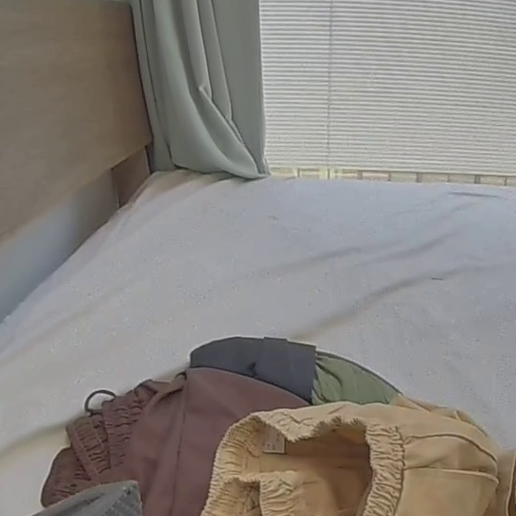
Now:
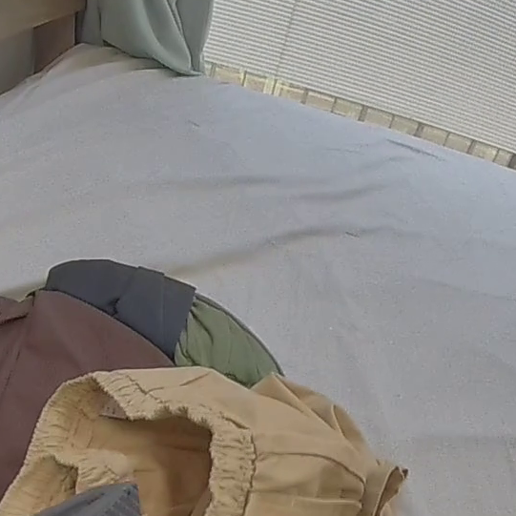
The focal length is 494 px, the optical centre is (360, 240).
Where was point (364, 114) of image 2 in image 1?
[422, 175]
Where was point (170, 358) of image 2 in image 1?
[308, 401]
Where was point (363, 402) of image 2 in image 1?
[482, 410]
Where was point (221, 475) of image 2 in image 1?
[378, 456]
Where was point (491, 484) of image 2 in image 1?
out of view
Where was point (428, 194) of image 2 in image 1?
[498, 229]
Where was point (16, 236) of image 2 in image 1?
[152, 334]
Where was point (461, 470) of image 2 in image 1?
out of view
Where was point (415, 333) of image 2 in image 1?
[514, 347]
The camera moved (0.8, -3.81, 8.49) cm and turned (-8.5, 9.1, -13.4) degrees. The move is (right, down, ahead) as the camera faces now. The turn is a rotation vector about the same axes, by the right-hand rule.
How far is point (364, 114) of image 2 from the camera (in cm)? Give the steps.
Match in image 1: (422, 175)
Lens distortion: small
Without the rotation = (422, 175) rotated by (8.5, -9.1, 13.4) degrees = (367, 107)
Shift in y = 107 − 114 = -7 px, too small to triangulate
Depth ≈ 144.5 cm
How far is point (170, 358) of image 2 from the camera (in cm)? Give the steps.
Match in image 1: (308, 401)
Lens distortion: too large to triangulate
Depth ≈ 43.7 cm
